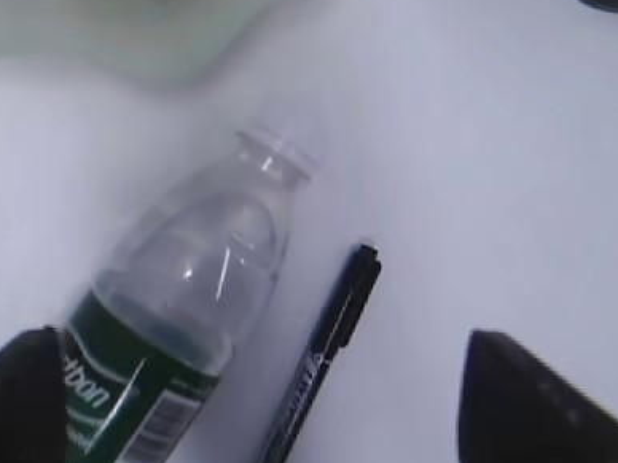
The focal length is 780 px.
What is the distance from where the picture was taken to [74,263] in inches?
11.41

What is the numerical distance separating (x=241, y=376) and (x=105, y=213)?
0.260ft

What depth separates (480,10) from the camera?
29.0 cm

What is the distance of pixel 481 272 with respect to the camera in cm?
30.2

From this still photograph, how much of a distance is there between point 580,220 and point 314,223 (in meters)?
0.100

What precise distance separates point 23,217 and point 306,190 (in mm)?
107

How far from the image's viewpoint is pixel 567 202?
30.2 centimetres

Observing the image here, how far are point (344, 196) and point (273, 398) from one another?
8.0 centimetres

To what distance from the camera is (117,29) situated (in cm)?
27.9

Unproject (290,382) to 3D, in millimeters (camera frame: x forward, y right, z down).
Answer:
(297, -7, 56)

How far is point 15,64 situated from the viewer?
0.279 metres

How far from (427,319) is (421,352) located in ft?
0.043

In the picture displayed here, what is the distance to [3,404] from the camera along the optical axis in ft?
0.307

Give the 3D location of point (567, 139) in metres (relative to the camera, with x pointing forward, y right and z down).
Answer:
(0.299, 0.096, -0.035)

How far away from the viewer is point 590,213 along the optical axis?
303mm

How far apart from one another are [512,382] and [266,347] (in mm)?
199

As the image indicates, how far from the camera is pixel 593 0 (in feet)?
0.960

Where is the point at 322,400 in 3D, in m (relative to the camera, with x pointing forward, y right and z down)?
(0.302, 0.005, 0.064)
